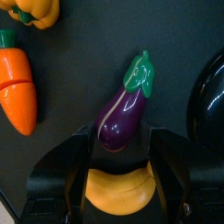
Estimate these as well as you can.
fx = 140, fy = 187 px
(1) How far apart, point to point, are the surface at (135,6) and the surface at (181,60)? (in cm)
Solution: Roughly 6.5 centimeters.
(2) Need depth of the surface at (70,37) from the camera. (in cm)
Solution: Approximately 16.2 centimeters.
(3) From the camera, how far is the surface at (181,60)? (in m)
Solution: Approximately 0.154 meters.
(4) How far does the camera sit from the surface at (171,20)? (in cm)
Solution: It's roughly 14.7 centimeters from the lens.
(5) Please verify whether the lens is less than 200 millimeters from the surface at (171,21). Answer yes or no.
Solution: yes
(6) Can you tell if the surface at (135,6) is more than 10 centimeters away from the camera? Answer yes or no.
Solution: yes
